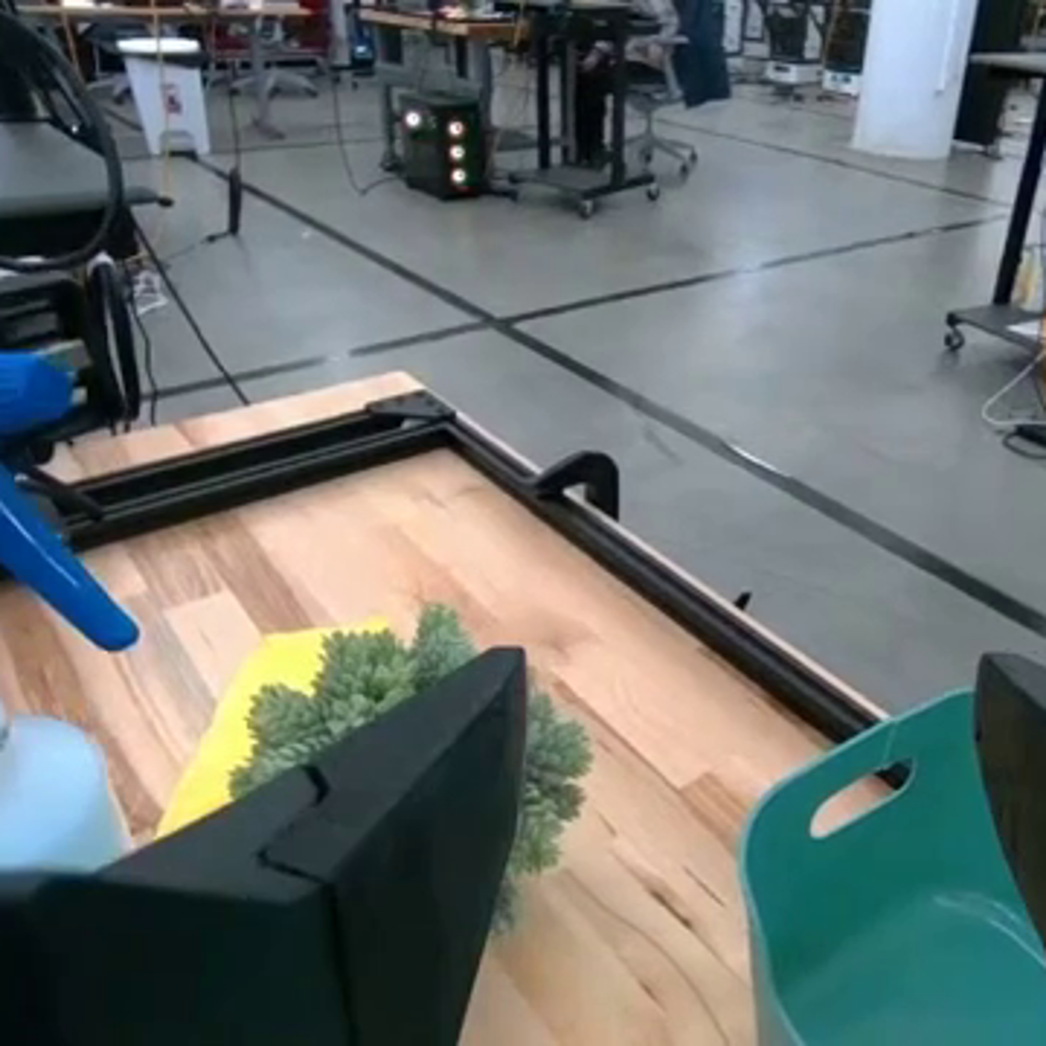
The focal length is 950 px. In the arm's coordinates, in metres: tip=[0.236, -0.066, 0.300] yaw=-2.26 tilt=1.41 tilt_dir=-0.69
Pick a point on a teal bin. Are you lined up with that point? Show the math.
Teal bin: at (893, 942)
Going straight down, the gripper lands: below the picture
Gap right in the picture ≈ 0.105 m
Gap up in the picture ≈ 0.199 m
Picture right, in the arm's axes = (cos(yaw), sin(yaw)) = (cos(-2.26), sin(-2.26)) = (-0.636, -0.772)
Picture up, in the arm's axes = (-sin(yaw), cos(yaw)) = (0.772, -0.636)
Move = gap right · picture right + gap up · picture up = 0.105 · (-0.636, -0.772) + 0.199 · (0.772, -0.636) = (0.087, -0.208) m
Goal = tip + move = (0.236, -0.066) + (0.087, -0.208) = (0.323, -0.274) m
Distance to move = √(0.087² + (-0.208)²) = 0.225 m
Lined up (within 0.02 m)? 0.225 ≥ 0.02, so no
